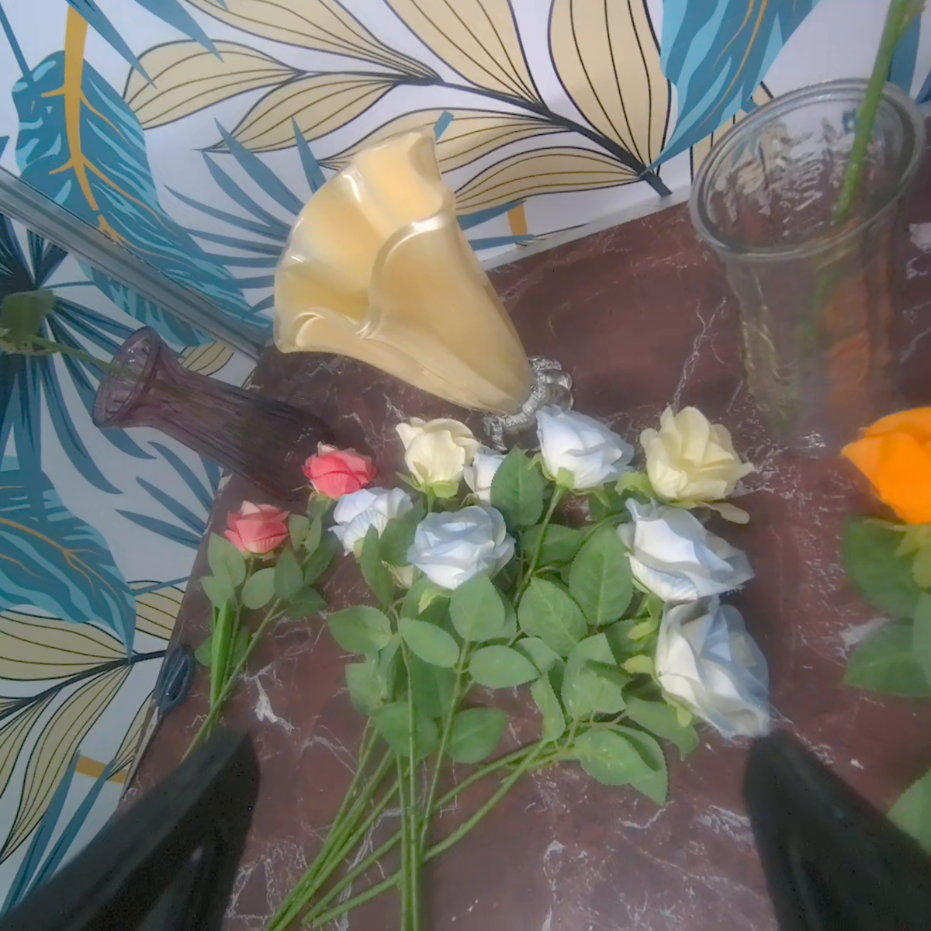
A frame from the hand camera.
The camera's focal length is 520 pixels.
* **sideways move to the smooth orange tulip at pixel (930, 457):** 219 mm to the right
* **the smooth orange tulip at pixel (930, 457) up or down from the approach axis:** down
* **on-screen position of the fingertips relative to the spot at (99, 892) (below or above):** above
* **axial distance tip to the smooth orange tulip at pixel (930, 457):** 177 mm
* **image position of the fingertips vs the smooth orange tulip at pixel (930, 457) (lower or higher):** lower
